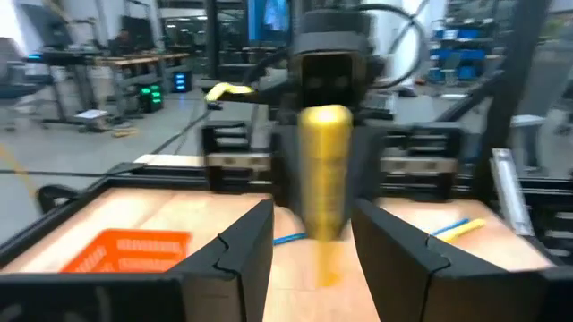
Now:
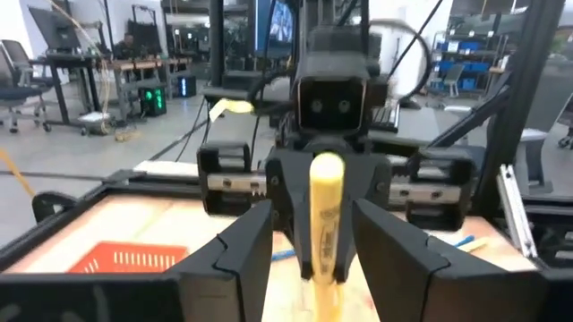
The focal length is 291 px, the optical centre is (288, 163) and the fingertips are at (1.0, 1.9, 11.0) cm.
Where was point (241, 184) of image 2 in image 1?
[242, 161]
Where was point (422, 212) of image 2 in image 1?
[417, 185]
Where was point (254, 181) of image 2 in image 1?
[255, 157]
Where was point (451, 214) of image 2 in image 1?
[443, 188]
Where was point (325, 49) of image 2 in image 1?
[321, 28]
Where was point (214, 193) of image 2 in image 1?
[215, 171]
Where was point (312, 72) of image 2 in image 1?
[309, 49]
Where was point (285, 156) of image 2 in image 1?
[285, 131]
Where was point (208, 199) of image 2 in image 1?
[210, 175]
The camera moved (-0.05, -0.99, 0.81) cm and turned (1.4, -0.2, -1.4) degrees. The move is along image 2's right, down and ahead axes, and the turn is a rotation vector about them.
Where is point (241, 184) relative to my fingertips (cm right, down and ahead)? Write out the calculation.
Match in image 1: (242, 161)
Lens distortion: small, but there's too little parallax to triangulate reliably
Depth: about 20.9 cm
Right of the camera = (x - centre x) * depth / focal length = (241 - 288) * 20.9 / 291 = -3.4 cm
Down from the camera = (y - centre y) * depth / focal length = (184 - 163) * 20.9 / 291 = 1.5 cm
Offset = (right, down, depth) - fingertips = (-3.4, 1.5, 20.9) - (1.0, 1.9, 11.0) = (-4.4, -0.4, 9.9) cm
Between the fingers? no
